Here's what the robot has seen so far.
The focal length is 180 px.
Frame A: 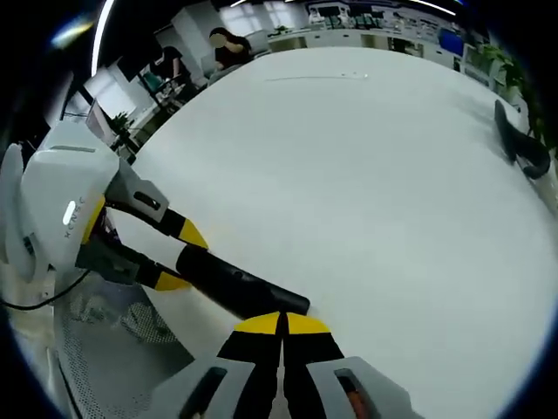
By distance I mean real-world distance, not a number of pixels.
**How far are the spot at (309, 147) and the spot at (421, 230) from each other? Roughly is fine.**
7 inches

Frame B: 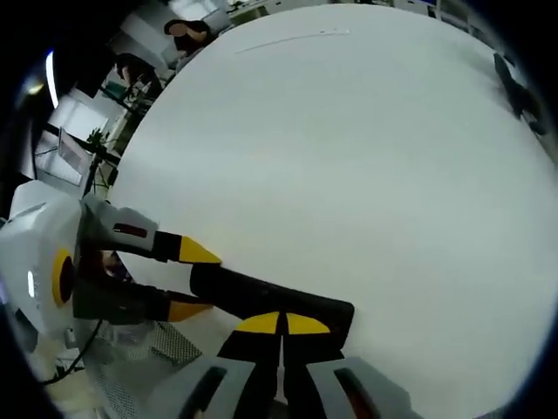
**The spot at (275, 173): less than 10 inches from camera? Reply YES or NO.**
YES

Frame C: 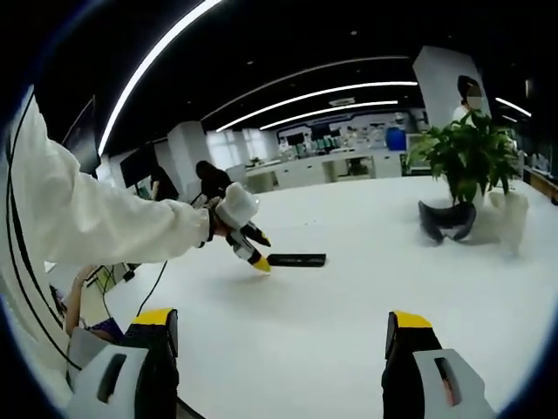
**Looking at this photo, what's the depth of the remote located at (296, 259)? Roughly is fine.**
17 inches

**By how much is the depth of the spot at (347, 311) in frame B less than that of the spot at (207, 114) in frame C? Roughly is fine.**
135 inches

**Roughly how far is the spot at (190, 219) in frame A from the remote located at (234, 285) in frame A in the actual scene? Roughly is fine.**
5 inches

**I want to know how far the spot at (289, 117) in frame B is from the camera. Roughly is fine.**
7 inches

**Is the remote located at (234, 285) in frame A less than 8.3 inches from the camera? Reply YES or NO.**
YES

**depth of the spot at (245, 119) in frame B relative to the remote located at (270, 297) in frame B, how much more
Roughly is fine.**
3 inches

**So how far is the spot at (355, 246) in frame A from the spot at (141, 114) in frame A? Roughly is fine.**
115 inches

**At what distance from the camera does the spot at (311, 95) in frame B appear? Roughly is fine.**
7 inches

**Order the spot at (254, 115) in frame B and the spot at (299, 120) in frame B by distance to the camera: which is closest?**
The spot at (299, 120) in frame B

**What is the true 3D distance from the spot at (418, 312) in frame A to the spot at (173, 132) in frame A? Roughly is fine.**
27 inches

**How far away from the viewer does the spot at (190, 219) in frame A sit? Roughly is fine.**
9 inches

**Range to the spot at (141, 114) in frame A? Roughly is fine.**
65 inches

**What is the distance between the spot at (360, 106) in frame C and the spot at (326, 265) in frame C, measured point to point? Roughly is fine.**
206 inches

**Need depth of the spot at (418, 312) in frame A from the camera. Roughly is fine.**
4 inches

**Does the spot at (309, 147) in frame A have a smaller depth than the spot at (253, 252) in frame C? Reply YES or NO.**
YES

